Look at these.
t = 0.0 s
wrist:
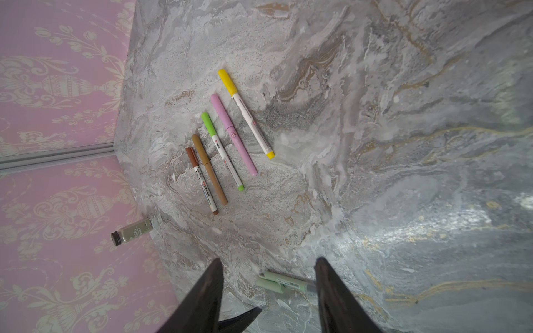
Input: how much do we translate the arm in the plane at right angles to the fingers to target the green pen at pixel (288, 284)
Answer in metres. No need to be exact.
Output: Right: 0.03 metres / down: 0.19 metres.
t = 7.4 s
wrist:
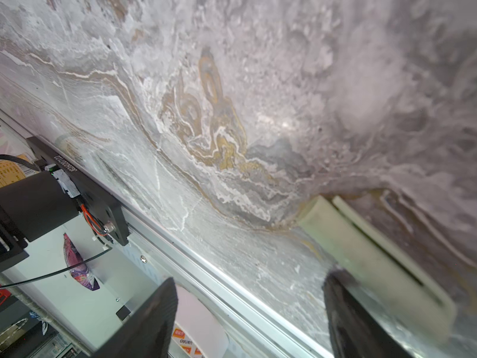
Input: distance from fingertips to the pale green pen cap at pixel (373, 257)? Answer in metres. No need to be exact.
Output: 0.06 metres.
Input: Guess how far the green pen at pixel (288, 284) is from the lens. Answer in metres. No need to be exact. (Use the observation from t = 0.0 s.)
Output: 0.28 metres.
